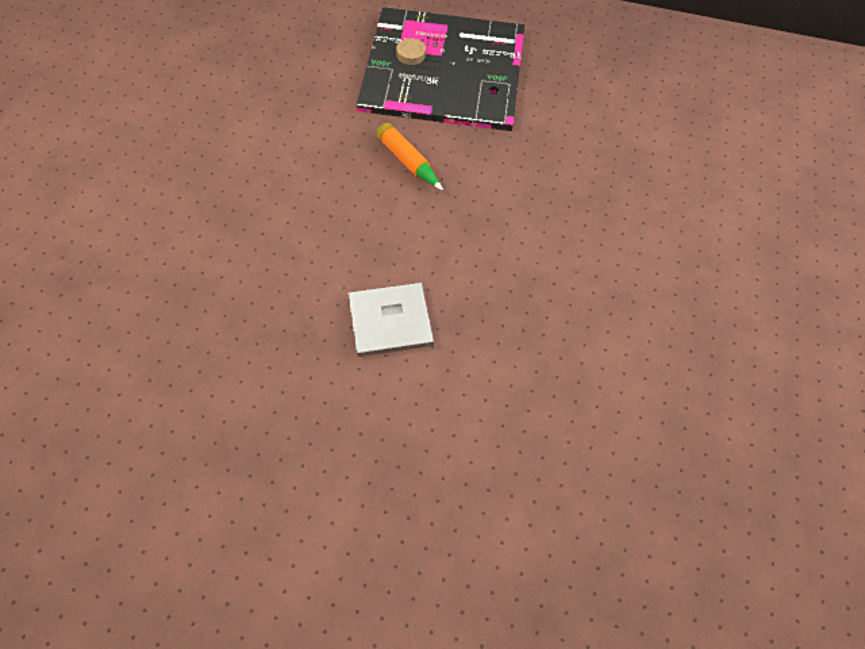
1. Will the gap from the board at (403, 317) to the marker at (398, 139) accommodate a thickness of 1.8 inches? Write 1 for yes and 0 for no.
1
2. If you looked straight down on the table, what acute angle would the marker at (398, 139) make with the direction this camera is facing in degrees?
42
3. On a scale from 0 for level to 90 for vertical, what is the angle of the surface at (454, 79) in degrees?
0
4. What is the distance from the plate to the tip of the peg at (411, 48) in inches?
0.3
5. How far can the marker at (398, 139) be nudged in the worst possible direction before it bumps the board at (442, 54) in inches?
0.9
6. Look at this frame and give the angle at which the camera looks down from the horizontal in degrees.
62
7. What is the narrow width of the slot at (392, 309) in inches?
0.4
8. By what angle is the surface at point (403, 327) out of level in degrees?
0
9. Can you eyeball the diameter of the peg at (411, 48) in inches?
1.1
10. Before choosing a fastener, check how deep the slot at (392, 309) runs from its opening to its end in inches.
0.2
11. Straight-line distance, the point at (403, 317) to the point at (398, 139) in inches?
7.1
